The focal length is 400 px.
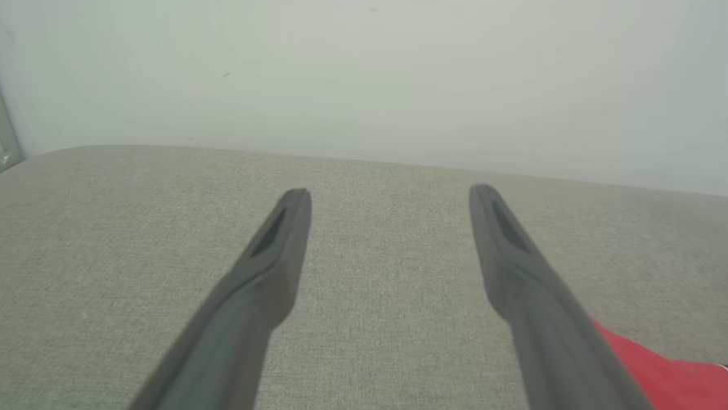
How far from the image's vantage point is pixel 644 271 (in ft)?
1.131

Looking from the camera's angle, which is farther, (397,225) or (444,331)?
(397,225)

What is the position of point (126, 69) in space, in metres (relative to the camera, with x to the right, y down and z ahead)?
(-0.354, -0.204, 0.622)

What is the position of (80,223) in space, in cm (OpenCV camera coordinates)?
(-23.4, 1.5, 35.9)

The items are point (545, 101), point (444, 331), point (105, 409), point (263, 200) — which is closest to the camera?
point (105, 409)

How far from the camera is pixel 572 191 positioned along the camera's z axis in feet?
1.538

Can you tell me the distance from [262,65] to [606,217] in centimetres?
50.9

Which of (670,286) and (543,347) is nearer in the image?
(543,347)

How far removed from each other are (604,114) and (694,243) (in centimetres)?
30.7

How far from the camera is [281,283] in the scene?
3.31 inches

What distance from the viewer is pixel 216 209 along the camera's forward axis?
0.383 metres

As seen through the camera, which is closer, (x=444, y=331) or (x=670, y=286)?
(x=444, y=331)

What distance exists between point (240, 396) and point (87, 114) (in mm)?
751

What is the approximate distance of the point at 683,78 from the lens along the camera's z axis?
58.5cm

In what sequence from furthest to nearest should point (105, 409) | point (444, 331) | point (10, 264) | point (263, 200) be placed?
1. point (263, 200)
2. point (10, 264)
3. point (444, 331)
4. point (105, 409)

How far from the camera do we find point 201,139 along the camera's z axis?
26.71 inches

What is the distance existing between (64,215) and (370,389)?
0.303 metres

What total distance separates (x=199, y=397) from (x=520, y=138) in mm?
668

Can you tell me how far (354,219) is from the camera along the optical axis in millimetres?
384

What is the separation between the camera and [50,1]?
570 mm

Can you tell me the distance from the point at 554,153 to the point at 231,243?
1.816 ft

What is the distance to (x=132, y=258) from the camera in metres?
0.325

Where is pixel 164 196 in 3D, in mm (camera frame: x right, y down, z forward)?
(-186, -9, 400)
